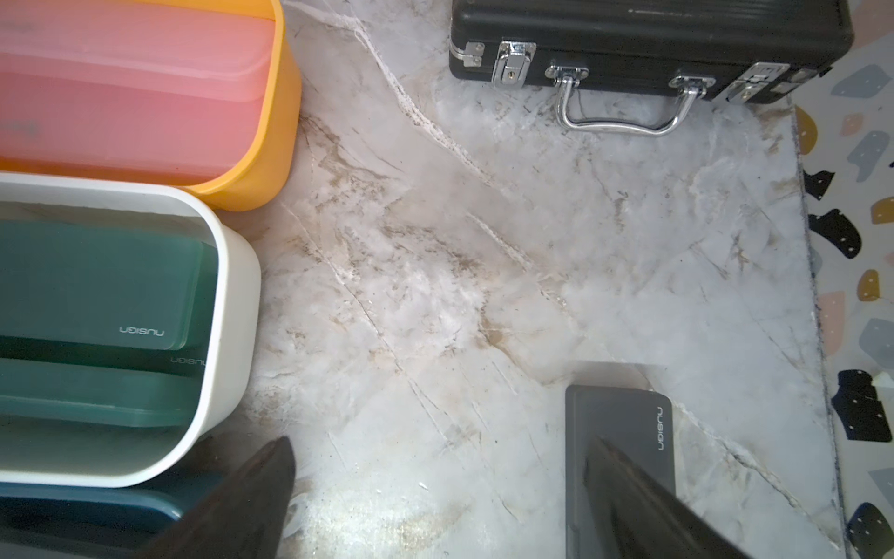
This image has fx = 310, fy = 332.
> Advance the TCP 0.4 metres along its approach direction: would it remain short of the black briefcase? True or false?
false
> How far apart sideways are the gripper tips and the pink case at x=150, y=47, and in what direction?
left: 0.197 metres
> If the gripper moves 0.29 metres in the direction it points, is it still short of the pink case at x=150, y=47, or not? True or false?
false
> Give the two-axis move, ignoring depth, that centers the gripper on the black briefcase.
right: 0.219 metres, then up: 0.124 metres
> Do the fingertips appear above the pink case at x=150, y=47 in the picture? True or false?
false
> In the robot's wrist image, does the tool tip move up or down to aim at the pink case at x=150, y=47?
up
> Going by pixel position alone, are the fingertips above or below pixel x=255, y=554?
above
